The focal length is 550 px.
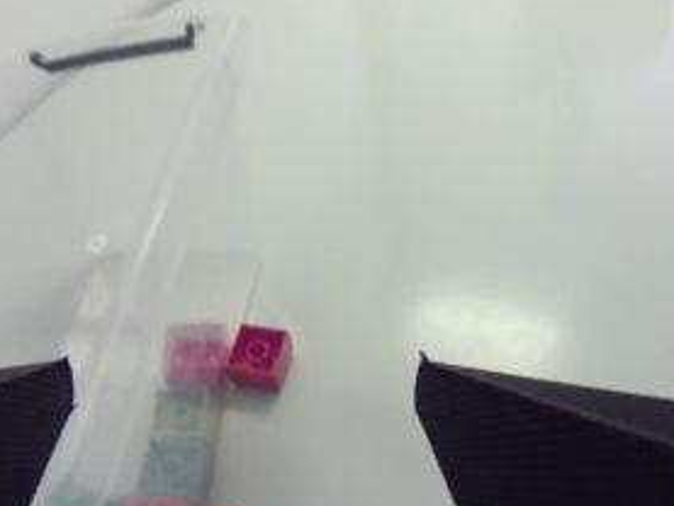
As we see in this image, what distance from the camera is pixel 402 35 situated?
61.0 centimetres

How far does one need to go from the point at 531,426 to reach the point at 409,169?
0.387 m

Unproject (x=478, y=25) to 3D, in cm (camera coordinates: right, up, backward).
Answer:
(17.7, 26.8, -61.0)

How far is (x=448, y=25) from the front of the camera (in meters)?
0.618

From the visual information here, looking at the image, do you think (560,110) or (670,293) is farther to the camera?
(560,110)

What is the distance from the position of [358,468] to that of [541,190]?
0.256 meters

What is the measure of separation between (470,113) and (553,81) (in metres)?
0.113

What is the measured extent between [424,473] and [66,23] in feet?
2.243

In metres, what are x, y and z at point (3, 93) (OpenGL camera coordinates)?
(-0.227, 0.111, -0.319)

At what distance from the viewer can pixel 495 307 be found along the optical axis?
0.350m

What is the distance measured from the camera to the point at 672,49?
55.2cm

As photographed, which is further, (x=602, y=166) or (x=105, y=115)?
(x=602, y=166)

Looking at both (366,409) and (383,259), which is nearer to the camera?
(366,409)

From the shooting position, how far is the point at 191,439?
0.938 ft

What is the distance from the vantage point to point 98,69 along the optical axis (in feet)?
1.069

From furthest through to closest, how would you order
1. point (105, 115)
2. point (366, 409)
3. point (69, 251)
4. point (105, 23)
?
1. point (105, 23)
2. point (69, 251)
3. point (105, 115)
4. point (366, 409)

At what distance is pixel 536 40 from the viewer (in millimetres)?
579

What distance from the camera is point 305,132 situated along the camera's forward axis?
1.627ft

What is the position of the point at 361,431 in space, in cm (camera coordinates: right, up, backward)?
(1.6, -10.1, -30.3)

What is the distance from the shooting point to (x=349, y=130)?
493mm

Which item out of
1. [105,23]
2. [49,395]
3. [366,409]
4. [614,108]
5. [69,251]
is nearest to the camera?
[49,395]

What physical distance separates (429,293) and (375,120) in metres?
0.200

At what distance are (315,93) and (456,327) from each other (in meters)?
0.302
